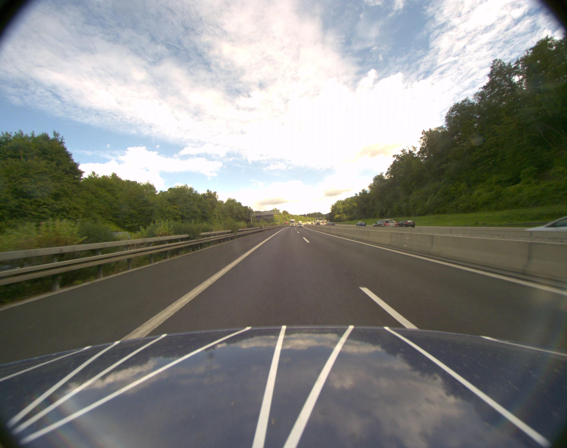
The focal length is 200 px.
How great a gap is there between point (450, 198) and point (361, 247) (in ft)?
192

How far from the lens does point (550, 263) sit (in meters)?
4.83

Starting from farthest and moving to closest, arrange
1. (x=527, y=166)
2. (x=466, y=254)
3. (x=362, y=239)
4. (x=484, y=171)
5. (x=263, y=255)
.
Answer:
1. (x=484, y=171)
2. (x=527, y=166)
3. (x=362, y=239)
4. (x=263, y=255)
5. (x=466, y=254)

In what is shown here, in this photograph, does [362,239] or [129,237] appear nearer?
[129,237]

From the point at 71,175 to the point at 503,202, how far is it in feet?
254

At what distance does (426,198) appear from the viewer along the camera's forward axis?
6330 centimetres

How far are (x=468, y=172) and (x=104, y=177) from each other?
3471 inches

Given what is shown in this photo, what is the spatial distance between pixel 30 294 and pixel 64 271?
88cm

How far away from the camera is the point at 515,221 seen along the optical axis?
2991cm

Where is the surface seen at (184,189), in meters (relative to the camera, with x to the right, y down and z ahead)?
(-28.50, -10.42, 56.94)

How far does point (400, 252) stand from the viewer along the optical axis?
34.5 ft

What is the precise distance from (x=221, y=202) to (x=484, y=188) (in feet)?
261

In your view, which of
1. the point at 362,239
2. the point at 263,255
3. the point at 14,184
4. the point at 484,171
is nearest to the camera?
the point at 263,255

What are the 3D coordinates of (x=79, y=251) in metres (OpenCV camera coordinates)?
(-6.48, 0.79, 6.29)

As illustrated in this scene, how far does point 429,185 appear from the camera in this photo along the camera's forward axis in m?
66.5

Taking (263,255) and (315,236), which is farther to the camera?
(315,236)

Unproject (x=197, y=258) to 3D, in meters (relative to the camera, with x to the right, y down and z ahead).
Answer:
(-4.56, 1.72, 10.47)

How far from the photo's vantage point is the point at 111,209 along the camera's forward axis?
35.1 m

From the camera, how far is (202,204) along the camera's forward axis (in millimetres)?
61973

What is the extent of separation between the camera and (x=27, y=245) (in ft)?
17.4

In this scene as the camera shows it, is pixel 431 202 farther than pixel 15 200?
Yes

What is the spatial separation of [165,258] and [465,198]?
210ft

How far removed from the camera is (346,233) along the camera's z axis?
71.7 ft
